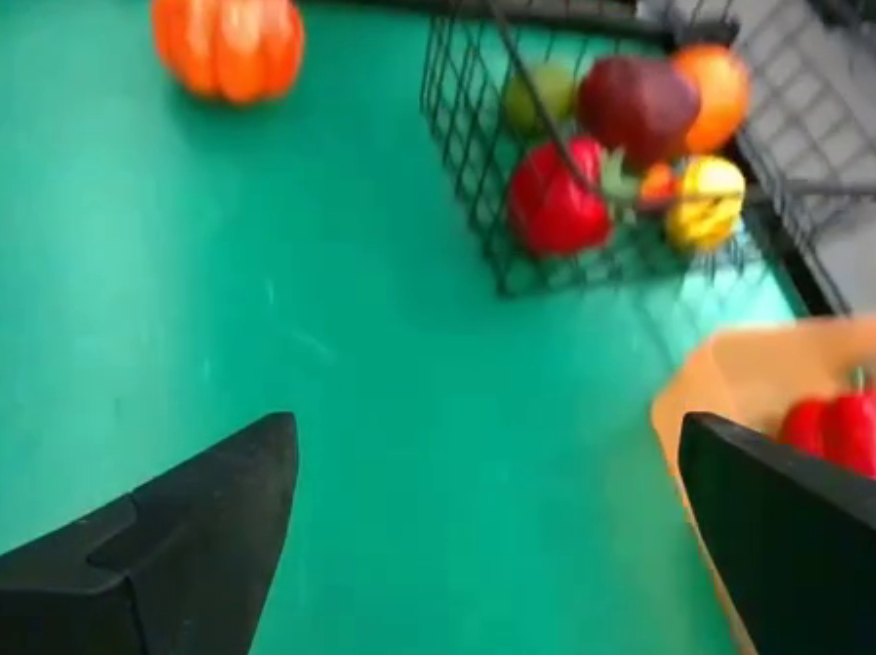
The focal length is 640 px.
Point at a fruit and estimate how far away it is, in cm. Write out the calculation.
Pixel: (637, 98)
Opposite edges: (591, 68), (681, 140)
Span in the image = √((681 − 591)² + (140 − 68)²) = 115 px
Real span ≈ 7.2 cm
Depth = focal length × real span ÷ span in the image = 640 × 7.2 ÷ 115 = 40.1 cm
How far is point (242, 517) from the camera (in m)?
0.08
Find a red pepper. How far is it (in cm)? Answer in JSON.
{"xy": [867, 429], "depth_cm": 32.5}
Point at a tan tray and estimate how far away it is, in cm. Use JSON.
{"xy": [754, 369], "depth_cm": 36.7}
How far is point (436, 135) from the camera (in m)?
0.42
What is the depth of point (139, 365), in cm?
28.8
